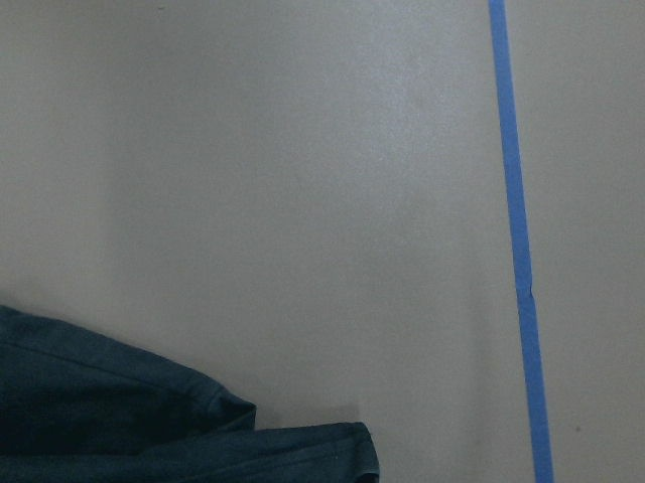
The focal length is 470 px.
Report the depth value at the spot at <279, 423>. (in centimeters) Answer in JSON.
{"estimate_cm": 25.2}
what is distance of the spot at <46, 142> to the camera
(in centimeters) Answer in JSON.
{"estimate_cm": 28.2}
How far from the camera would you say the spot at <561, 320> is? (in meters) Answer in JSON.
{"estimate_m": 0.261}
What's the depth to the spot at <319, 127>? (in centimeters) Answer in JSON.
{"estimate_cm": 28.3}
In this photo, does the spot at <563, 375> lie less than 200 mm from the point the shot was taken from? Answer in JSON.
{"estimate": false}
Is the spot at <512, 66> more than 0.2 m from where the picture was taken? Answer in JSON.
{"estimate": true}
